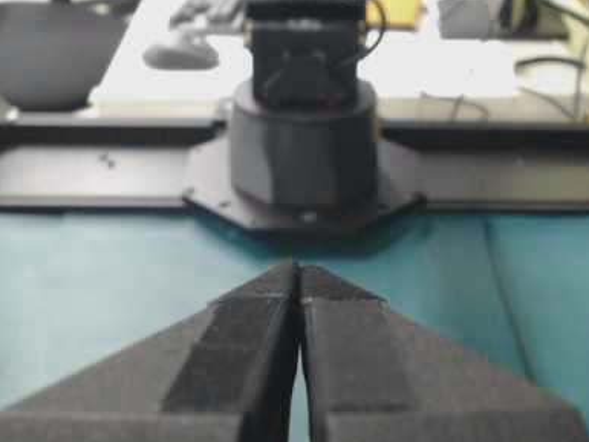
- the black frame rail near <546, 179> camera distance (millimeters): 851
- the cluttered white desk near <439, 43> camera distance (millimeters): 1311
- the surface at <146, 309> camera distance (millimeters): 680
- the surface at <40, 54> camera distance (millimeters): 1659
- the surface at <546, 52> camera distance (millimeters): 1305
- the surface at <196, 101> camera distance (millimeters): 1143
